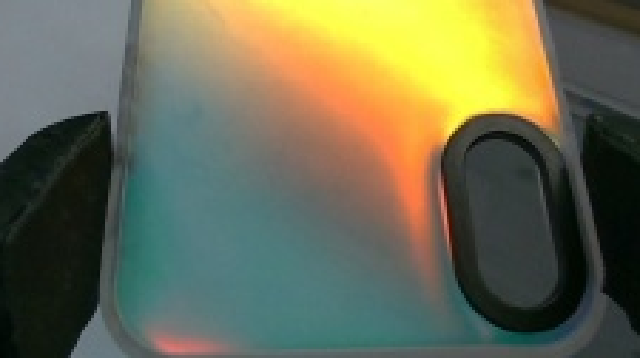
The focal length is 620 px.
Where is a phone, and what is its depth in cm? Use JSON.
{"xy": [325, 245], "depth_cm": 9.0}
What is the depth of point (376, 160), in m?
0.095
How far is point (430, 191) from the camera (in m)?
0.093
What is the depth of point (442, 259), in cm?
9.0
